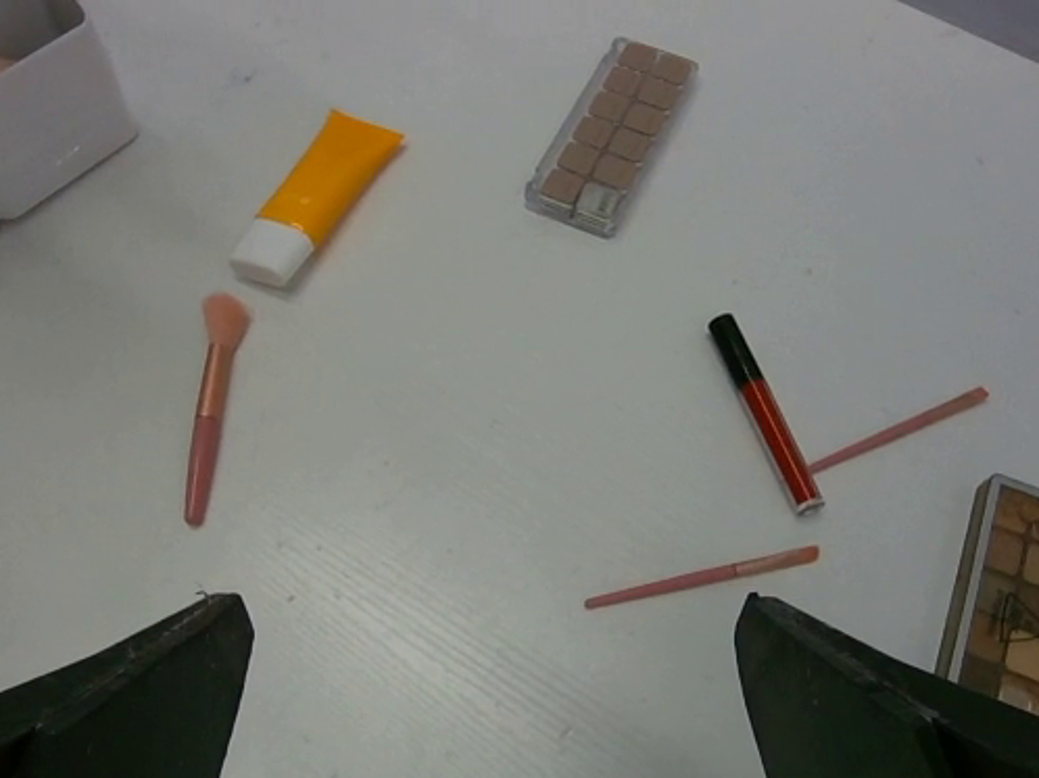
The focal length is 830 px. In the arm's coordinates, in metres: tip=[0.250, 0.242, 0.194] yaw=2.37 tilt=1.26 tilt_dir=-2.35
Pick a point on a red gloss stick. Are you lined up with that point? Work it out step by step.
Red gloss stick: at (766, 414)
Where the gripper would land if lowered vertically: (491, 742)
Error right in the picture ≈ 0.126 m
Error up in the picture ≈ 0.144 m
Picture right, in the arm's axes = (cos(yaw), sin(yaw)) = (cos(2.37), sin(2.37)) = (-0.717, 0.697)
Picture up, in the arm's axes = (-sin(yaw), cos(yaw)) = (-0.697, -0.717)
Move = error right * picture right + error up * picture up = 0.126 * (-0.717, 0.697) + 0.144 * (-0.697, -0.717) = (-0.191, -0.015) m
Target = tip + move = (0.250, 0.242) + (-0.191, -0.015) = (0.059, 0.227) m
Distance to move = sqrt((-0.191)^2 + (-0.015)^2) = 0.192 m
Lined up (within 0.02 m)? 0.192 >= 0.02, so no
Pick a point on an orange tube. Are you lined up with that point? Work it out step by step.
Orange tube: at (311, 192)
Where the gripper would land if lowered vertically: (491, 742)
Error right in the picture ≈ -0.090 m
Error up in the picture ≈ 0.265 m
Picture right, in the arm's axes = (cos(yaw), sin(yaw)) = (cos(2.37), sin(2.37)) = (-0.717, 0.697)
Picture up, in the arm's axes = (-sin(yaw), cos(yaw)) = (-0.697, -0.717)
Move = error right * picture right + error up * picture up = -0.090 * (-0.717, 0.697) + 0.265 * (-0.697, -0.717) = (-0.120, -0.253) m
Target = tip + move = (0.250, 0.242) + (-0.120, -0.253) = (0.130, -0.011) m
Distance to move = sqrt((-0.120)^2 + (-0.253)^2) = 0.280 m
Lined up (within 0.02 m)? 0.280 >= 0.02, so no
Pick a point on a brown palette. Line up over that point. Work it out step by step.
Brown palette: at (612, 134)
Where the gripper would land if lowered vertically: (491, 742)
Error right in the picture ≈ 0.065 m
Error up in the picture ≈ 0.313 m
Picture right, in the arm's axes = (cos(yaw), sin(yaw)) = (cos(2.37), sin(2.37)) = (-0.717, 0.697)
Picture up, in the arm's axes = (-sin(yaw), cos(yaw)) = (-0.697, -0.717)
Move = error right * picture right + error up * picture up = 0.065 * (-0.717, 0.697) + 0.313 * (-0.697, -0.717) = (-0.265, -0.179) m
Target = tip + move = (0.250, 0.242) + (-0.265, -0.179) = (-0.015, 0.063) m
Distance to move = sqrt((-0.265)^2 + (-0.179)^2) = 0.320 m
Lined up to begin with (within 0.02 m)? 0.320 >= 0.02, so no
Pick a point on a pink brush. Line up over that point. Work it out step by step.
Pink brush: at (209, 407)
Where the gripper would land if lowered vertically: (491, 742)
Error right in the picture ≈ -0.129 m
Error up in the picture ≈ 0.147 m
Picture right, in the arm's axes = (cos(yaw), sin(yaw)) = (cos(2.37), sin(2.37)) = (-0.717, 0.697)
Picture up, in the arm's axes = (-sin(yaw), cos(yaw)) = (-0.697, -0.717)
Move = error right * picture right + error up * picture up = -0.129 * (-0.717, 0.697) + 0.147 * (-0.697, -0.717) = (-0.010, -0.195) m
Target = tip + move = (0.250, 0.242) + (-0.010, -0.195) = (0.240, 0.047) m
Distance to move = sqrt((-0.010)^2 + (-0.195)^2) = 0.195 m
Lined up to begin with (within 0.02 m)? 0.195 >= 0.02, so no
